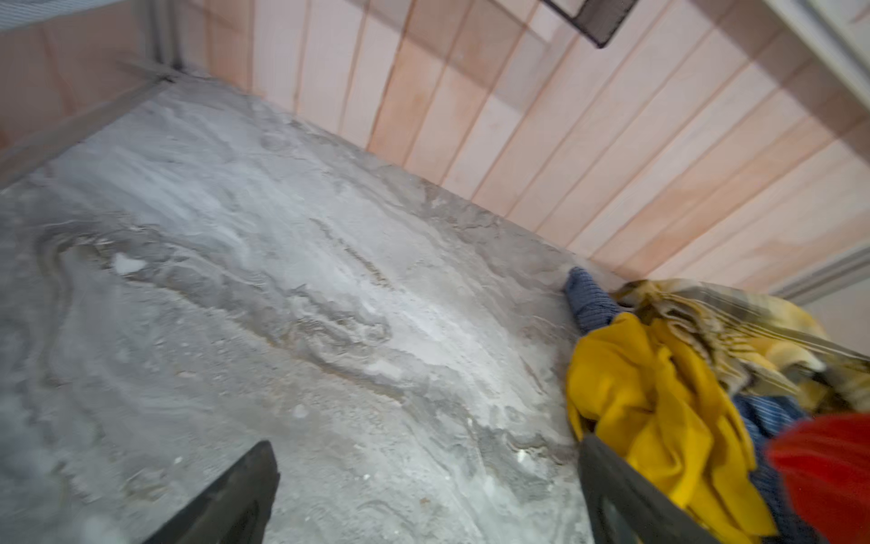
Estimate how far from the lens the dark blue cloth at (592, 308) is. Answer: 44.2 cm
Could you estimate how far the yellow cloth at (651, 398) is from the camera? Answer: 29.5 cm
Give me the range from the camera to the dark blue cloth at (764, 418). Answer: 29.3 cm
